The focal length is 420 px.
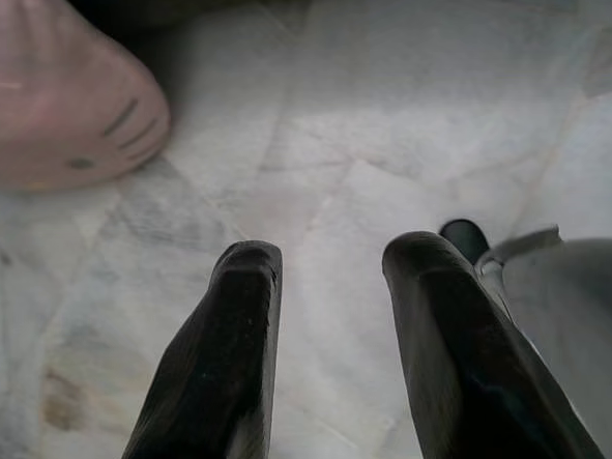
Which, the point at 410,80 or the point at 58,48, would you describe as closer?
the point at 58,48

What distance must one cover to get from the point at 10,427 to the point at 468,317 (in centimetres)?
105.3

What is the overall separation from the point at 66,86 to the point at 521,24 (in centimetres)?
59.4

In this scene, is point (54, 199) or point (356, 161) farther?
point (54, 199)

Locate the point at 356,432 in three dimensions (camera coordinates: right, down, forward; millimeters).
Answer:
(78, 311, 641)

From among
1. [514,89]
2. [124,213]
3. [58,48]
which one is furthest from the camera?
[124,213]

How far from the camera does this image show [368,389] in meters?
0.636

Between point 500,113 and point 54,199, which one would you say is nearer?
point 500,113

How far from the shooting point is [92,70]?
19.62 inches

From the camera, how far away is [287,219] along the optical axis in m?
0.658

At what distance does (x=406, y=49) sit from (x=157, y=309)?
573 millimetres

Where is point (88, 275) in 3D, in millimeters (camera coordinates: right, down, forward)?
(-395, 83, 762)

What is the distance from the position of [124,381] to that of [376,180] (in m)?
0.563

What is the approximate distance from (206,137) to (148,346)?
1.219ft

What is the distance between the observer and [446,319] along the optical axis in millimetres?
64

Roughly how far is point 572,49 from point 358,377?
551 mm

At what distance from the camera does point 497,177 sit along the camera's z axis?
58.6 cm

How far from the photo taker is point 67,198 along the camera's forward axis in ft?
2.538

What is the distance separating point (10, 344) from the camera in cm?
82.5

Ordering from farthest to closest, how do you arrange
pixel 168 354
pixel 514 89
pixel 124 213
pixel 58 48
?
1. pixel 124 213
2. pixel 514 89
3. pixel 58 48
4. pixel 168 354

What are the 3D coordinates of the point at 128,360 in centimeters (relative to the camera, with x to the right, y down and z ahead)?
(-31.4, 23.1, 74.2)

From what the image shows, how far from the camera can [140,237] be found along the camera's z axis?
28.40 inches

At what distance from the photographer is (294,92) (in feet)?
2.151
